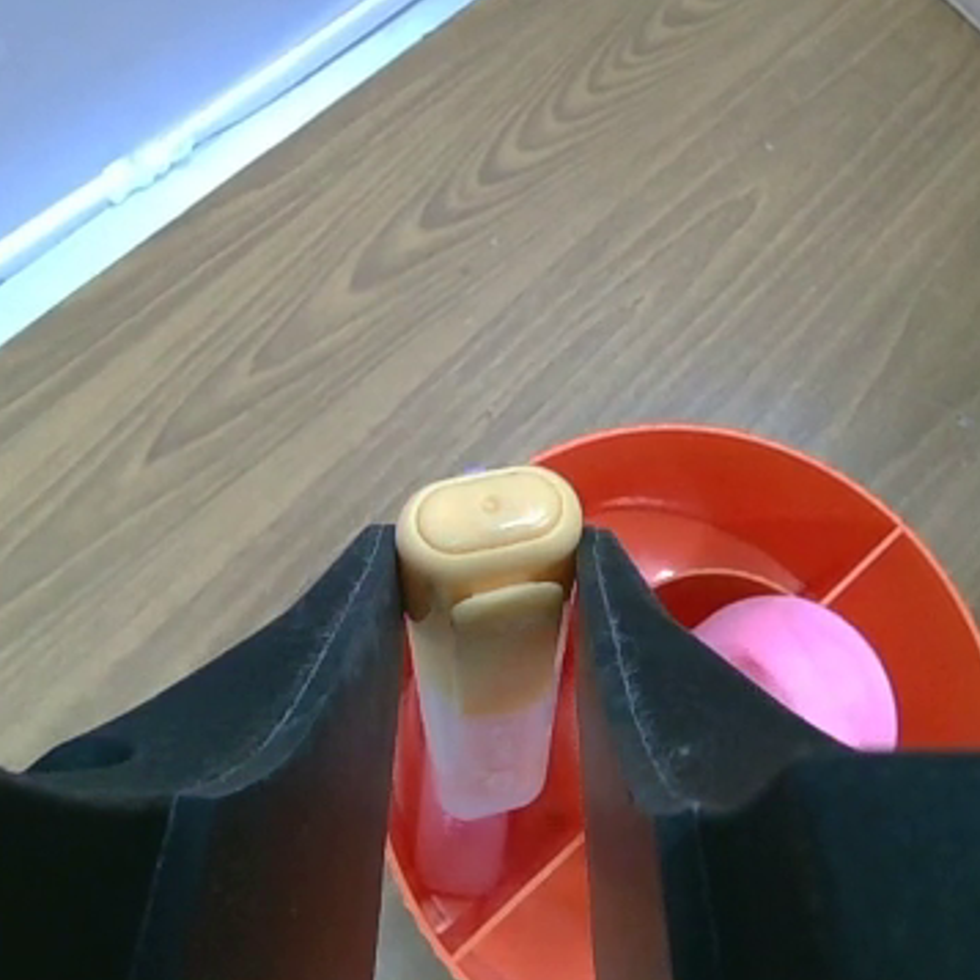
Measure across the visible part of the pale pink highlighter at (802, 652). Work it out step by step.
Physical size ≈ 3.6 cm
Endpoints: (733, 601), (896, 723)
Size in the image = sqrt((896 - 733)^2 + (723 - 601)^2) = 204 px
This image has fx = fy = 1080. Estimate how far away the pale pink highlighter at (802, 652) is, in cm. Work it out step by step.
Distance from the camera = focal length * physical size / size in the image = 1080 * 3.6 / 204 = 19.1 cm
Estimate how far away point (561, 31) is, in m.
0.433
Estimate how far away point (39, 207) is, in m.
0.387
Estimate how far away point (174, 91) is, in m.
0.399
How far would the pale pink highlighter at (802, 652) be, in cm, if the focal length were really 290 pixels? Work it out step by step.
Distance from the camera = focal length * physical size / size in the image = 290 * 3.6 / 204 = 5.1 cm
